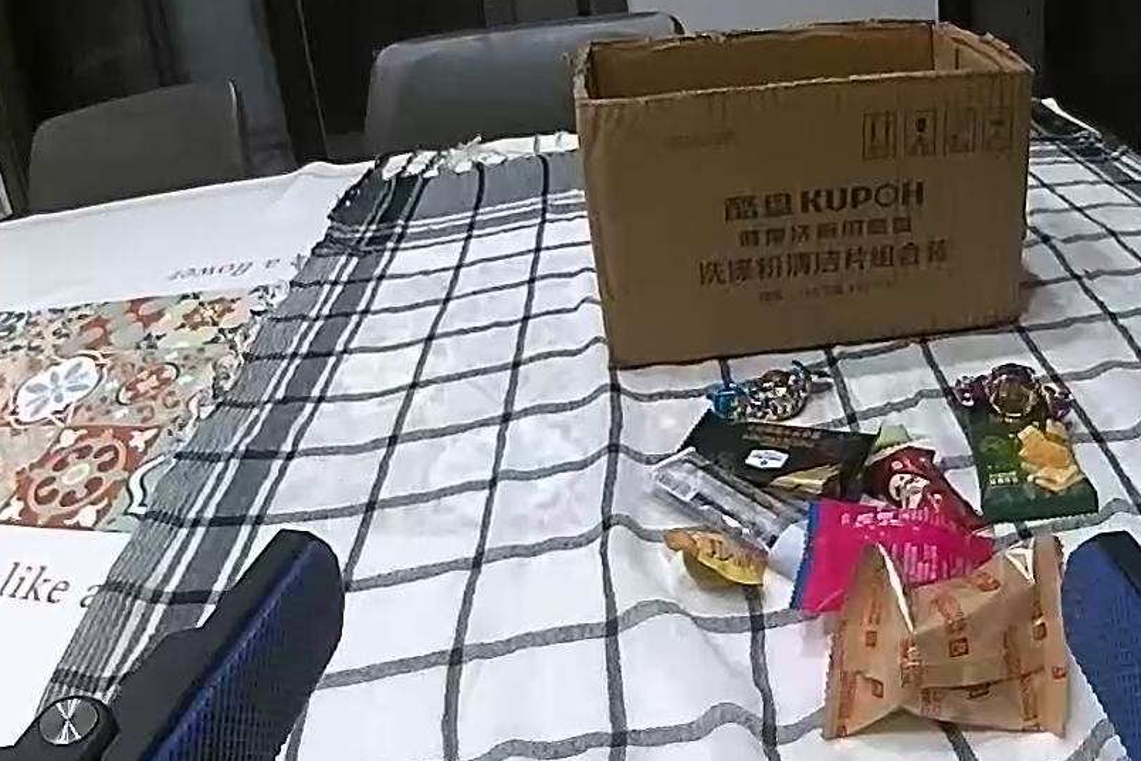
Carrying the open box @ (805, 192) to the checked cloth @ (460, 318) means a horizontal move to the left in the frame.
Vertical direction in the photo, the checked cloth @ (460, 318) to the open box @ (805, 192): up.
